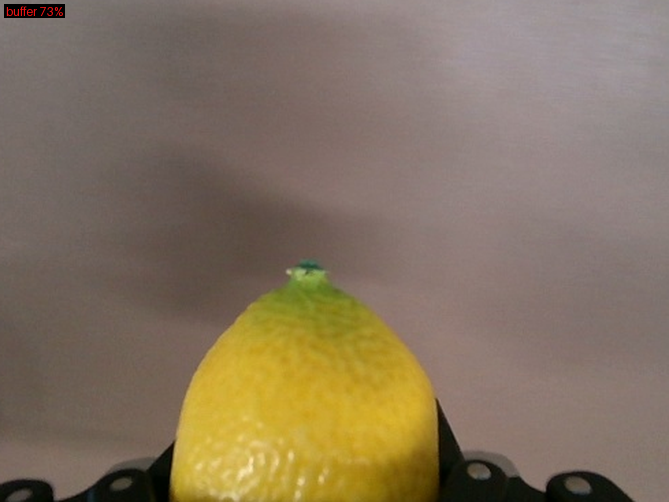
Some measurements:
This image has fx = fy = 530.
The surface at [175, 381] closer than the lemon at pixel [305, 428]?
No

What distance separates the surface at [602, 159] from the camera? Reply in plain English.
Relative to the camera, the surface at [602, 159] sits at a depth of 25.0 cm.

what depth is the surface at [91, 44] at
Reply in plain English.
The surface at [91, 44] is at a depth of 24.7 cm.

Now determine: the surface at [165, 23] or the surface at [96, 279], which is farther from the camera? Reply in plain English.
Of the pair the surface at [165, 23] and the surface at [96, 279], the one farther out is the surface at [96, 279].

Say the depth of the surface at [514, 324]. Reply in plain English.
From where the picture was taken, the surface at [514, 324] is about 28.8 cm away.

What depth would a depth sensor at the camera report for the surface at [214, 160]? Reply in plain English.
Looking through the camera, the surface at [214, 160] is about 26.5 cm away.

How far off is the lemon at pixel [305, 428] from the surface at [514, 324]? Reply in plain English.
The surface at [514, 324] and the lemon at pixel [305, 428] are 21.5 cm apart.

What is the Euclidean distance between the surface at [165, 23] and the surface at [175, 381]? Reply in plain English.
distance from the surface at [165, 23] to the surface at [175, 381] is roughly 19.7 cm

